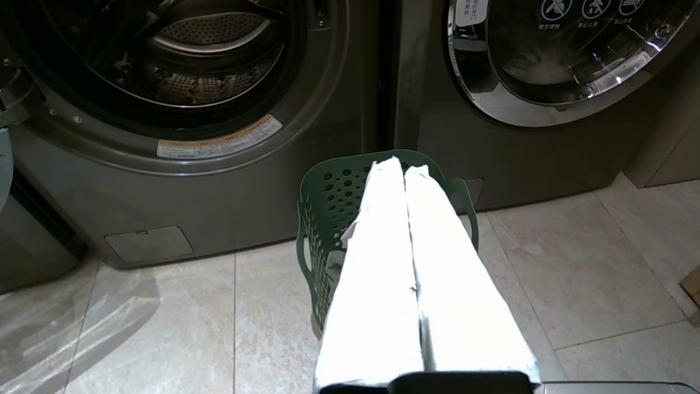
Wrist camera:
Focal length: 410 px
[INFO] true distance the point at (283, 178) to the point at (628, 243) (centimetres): 89.8
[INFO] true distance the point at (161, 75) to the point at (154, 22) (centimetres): 16.2
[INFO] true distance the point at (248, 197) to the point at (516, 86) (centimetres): 60.8
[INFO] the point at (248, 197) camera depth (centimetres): 90.8
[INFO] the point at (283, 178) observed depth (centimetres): 89.2
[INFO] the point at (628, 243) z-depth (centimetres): 102.5
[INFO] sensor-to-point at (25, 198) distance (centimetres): 84.8
